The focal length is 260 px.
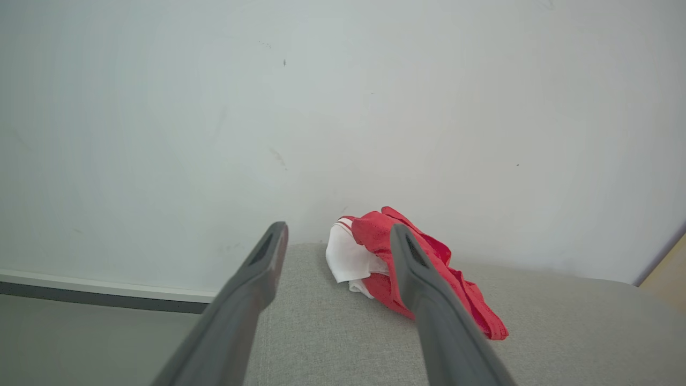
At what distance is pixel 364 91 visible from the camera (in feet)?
1.536

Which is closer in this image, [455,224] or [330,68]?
[330,68]

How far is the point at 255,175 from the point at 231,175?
4.3 centimetres

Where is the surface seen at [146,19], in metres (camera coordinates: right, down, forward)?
(-0.289, -0.287, 0.370)

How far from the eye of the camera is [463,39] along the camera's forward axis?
0.452 meters

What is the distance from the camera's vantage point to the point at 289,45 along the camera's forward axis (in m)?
0.417

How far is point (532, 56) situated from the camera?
0.480 meters

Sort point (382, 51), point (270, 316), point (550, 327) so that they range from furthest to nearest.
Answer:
point (382, 51)
point (550, 327)
point (270, 316)

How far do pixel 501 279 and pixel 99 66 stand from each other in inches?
29.35

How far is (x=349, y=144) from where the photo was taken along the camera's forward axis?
50.9cm

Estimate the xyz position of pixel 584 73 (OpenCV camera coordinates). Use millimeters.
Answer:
(495, -284, 508)

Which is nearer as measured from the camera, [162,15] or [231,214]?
[162,15]

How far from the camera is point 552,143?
1.883 feet

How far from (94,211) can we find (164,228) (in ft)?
0.415

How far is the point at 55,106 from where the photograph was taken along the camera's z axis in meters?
0.397

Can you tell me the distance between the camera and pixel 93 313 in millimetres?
561

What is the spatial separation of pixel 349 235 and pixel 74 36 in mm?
502

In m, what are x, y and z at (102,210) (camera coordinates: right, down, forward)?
(-0.462, -0.004, 0.489)

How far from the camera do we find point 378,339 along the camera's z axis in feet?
0.930

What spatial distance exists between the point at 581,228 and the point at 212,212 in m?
0.962

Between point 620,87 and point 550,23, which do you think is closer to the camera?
point 550,23

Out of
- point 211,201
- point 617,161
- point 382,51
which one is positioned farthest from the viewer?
point 617,161

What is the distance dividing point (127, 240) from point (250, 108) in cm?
37.7
